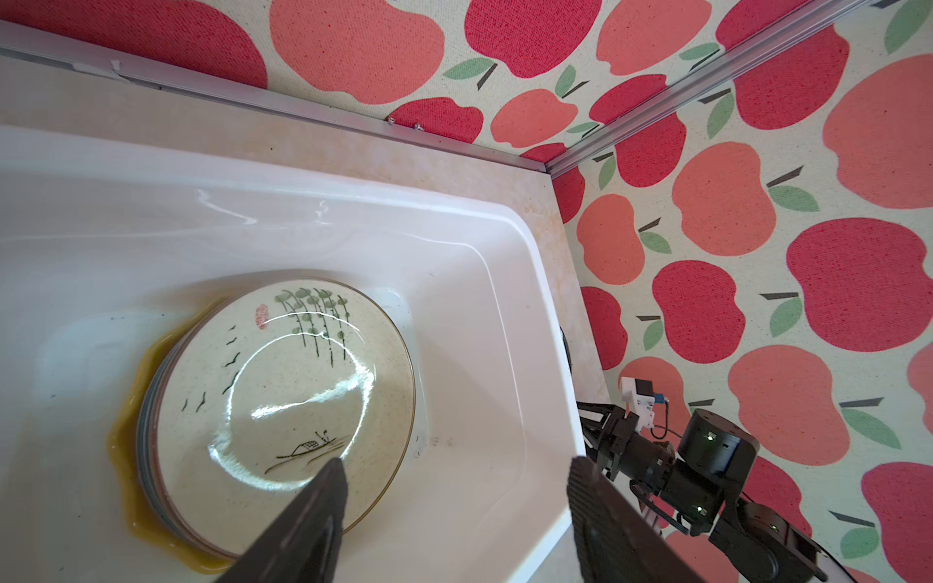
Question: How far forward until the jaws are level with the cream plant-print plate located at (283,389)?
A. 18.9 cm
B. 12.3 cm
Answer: B

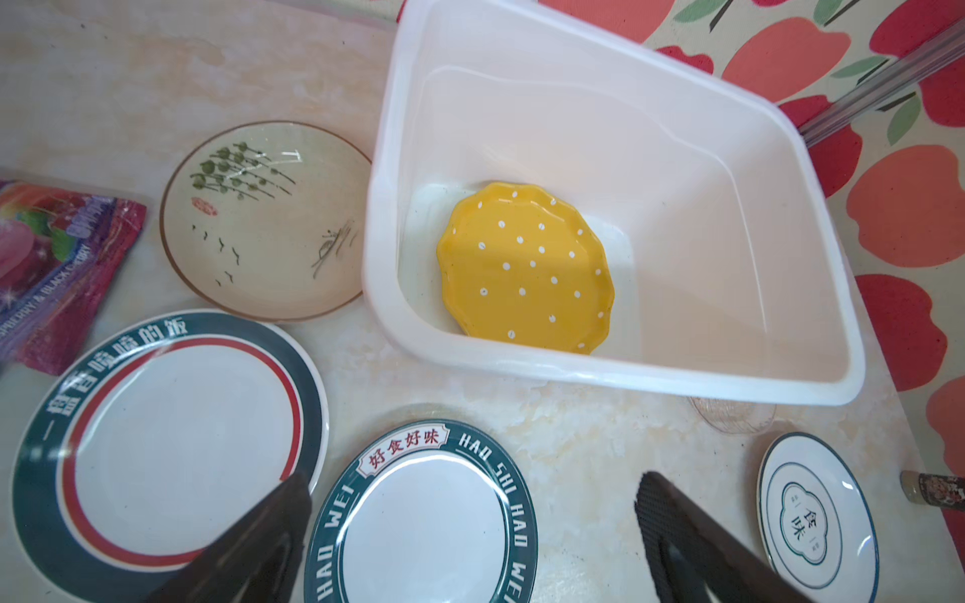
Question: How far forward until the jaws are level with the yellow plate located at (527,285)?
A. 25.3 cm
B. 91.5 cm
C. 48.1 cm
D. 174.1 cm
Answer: A

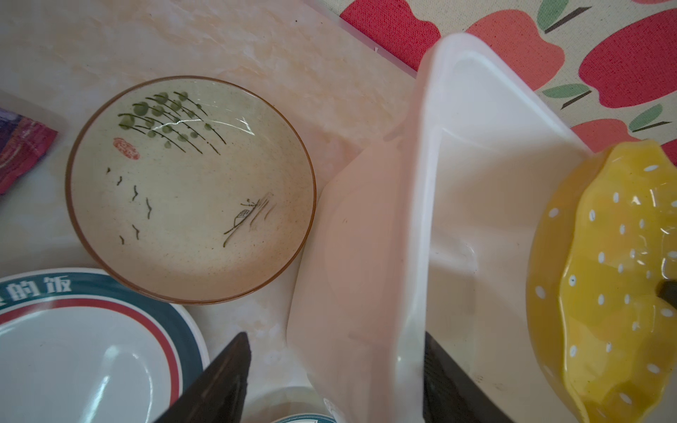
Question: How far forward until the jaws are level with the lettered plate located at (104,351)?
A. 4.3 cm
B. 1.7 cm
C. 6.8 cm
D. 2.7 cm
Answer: A

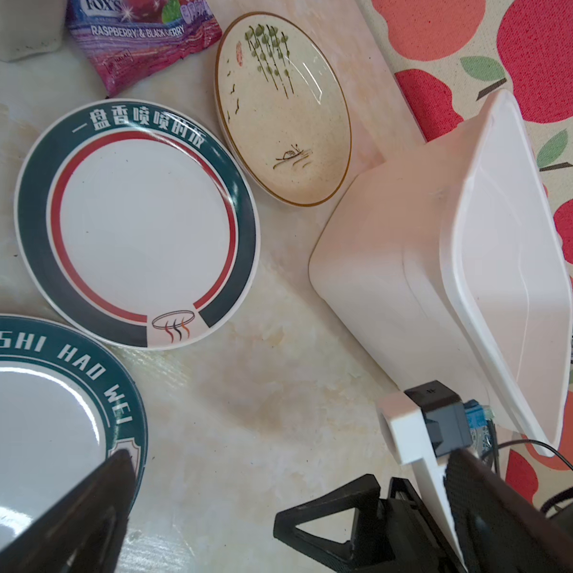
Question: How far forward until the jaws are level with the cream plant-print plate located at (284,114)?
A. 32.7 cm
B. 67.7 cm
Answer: A

